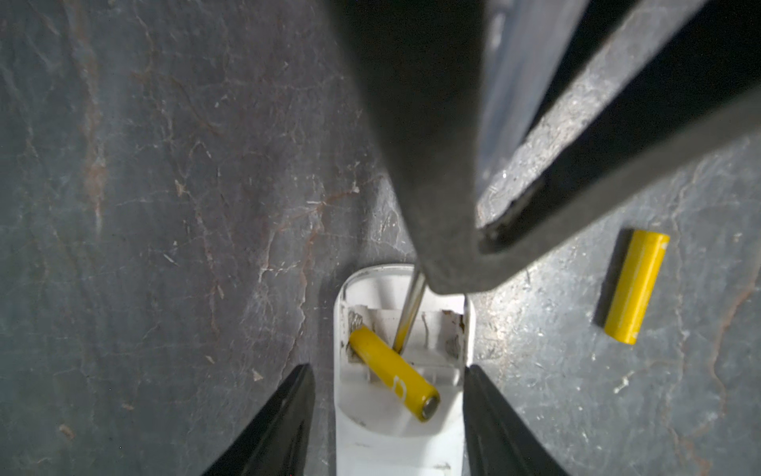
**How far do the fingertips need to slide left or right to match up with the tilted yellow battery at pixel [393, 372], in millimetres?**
right: 4 mm

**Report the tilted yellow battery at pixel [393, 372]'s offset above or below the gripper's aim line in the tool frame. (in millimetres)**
up: 4 mm

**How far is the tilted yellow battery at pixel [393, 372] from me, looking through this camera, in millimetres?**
about 93 mm

